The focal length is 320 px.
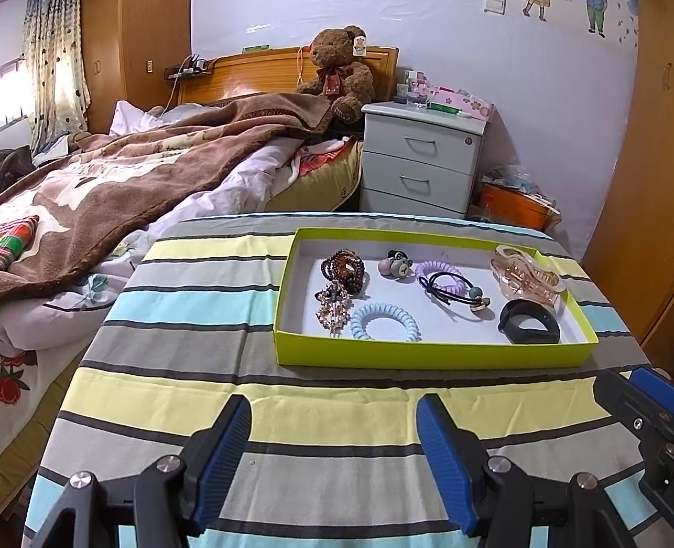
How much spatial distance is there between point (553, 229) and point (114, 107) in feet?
8.576

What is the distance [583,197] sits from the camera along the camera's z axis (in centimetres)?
111.6

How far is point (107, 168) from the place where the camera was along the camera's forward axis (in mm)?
884

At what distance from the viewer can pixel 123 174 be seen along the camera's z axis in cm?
79.6

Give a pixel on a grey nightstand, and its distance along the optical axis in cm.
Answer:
[421,160], 99.0 cm

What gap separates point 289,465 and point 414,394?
0.098m

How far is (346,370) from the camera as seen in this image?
225 millimetres

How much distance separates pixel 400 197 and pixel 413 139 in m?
0.214

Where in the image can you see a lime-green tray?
(432,357)

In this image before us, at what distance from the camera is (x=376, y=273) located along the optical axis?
1.045 feet

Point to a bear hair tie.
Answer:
[396,265]

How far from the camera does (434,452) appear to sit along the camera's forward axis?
0.275 ft

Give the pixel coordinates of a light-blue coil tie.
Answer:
(384, 323)

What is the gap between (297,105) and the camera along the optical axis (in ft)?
3.553

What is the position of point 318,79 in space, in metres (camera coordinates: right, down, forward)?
(-0.072, -0.804, 1.152)

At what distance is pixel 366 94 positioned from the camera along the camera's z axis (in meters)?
1.097

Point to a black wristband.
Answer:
[529, 323]

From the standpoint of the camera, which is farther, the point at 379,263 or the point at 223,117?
the point at 223,117

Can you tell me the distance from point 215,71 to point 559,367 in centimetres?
212.6

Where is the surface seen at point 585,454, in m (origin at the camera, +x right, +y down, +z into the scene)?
(0.189, 0.126, 0.158)

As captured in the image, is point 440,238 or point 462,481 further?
point 440,238

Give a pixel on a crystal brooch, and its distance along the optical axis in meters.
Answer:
[333, 307], 0.271 meters

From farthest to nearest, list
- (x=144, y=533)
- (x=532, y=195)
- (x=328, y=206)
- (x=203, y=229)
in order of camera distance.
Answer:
(x=532, y=195)
(x=328, y=206)
(x=203, y=229)
(x=144, y=533)
